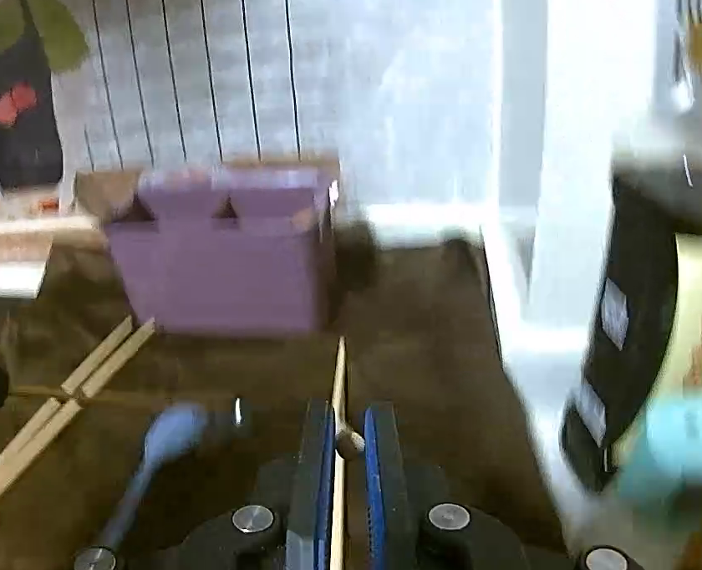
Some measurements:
How far do you reckon the blue spoon located at (152,469) is from the spot at (207,147)?
32.5 centimeters

Camera-to-blue spoon located at (152,469) range?
30.0 centimeters

what depth is the spot at (437,197) at
49.4 centimeters

Guess how far the spot at (83,455) is from the lens.
31.9 centimeters

Estimate the distance from the camera to the spot at (463,421).
30.2 centimeters

the depth at the spot at (177,147)?
49.9 centimeters

